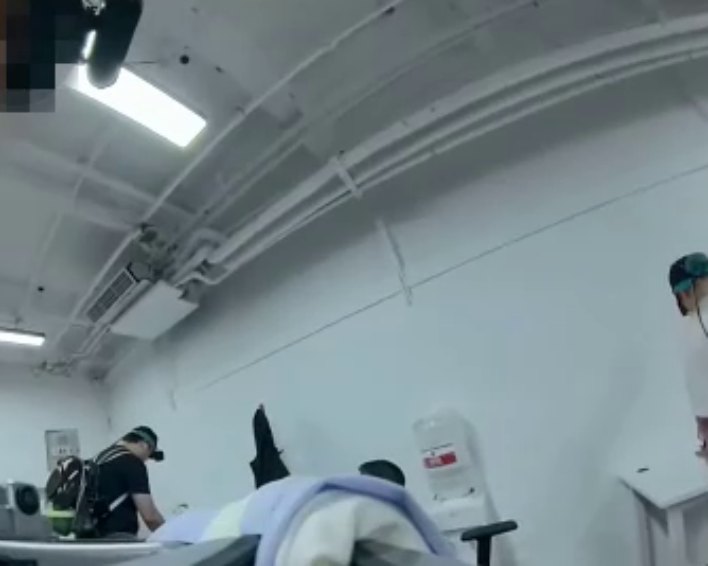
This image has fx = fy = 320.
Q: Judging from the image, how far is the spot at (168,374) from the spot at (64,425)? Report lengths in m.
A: Taking depth into account, the spot at (168,374) and the spot at (64,425) are 1.73 m apart.
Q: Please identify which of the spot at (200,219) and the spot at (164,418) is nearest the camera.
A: Looking at the spot at (200,219) and the spot at (164,418), what sits nearer the lens is the spot at (200,219).
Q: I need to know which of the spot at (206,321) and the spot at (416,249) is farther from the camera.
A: Seen from the camera, of the spot at (206,321) and the spot at (416,249) the further one is the spot at (206,321).
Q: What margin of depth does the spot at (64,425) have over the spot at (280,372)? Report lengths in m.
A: Depth-wise, the spot at (64,425) exceeds the spot at (280,372) by 0.46 m.
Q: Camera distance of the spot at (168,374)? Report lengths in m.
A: In camera coordinates, the spot at (168,374) has a depth of 2.74 m.
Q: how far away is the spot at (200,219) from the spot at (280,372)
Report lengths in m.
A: In the real scene, the spot at (280,372) and the spot at (200,219) are separated by 1.28 m, point to point.
